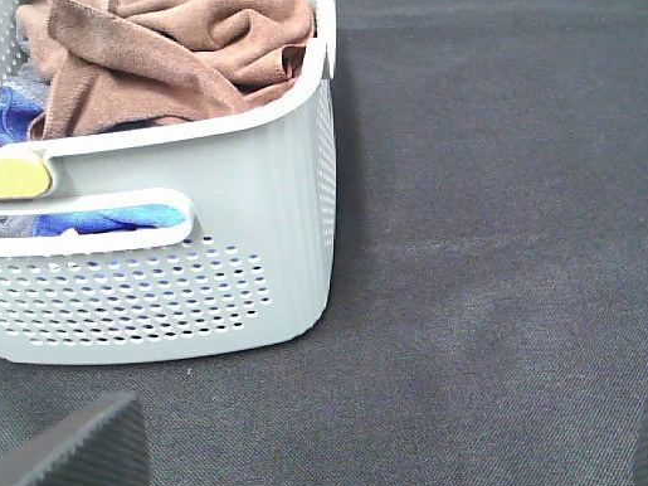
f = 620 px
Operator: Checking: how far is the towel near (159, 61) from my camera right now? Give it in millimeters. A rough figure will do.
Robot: Somewhere near 443 mm.
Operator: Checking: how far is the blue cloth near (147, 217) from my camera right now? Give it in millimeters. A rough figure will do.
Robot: Somewhere near 314 mm.
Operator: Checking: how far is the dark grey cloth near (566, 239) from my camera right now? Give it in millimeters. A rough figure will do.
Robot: Somewhere near 486 mm.
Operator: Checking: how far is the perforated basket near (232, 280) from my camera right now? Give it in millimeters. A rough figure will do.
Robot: Somewhere near 356 mm.
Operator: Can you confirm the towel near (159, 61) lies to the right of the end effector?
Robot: No.
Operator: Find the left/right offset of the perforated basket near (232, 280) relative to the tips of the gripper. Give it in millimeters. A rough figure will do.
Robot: Close to 89 mm to the left.
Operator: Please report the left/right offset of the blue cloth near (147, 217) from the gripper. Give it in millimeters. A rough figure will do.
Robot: Close to 120 mm to the left.
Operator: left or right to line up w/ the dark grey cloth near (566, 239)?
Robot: The answer is right.
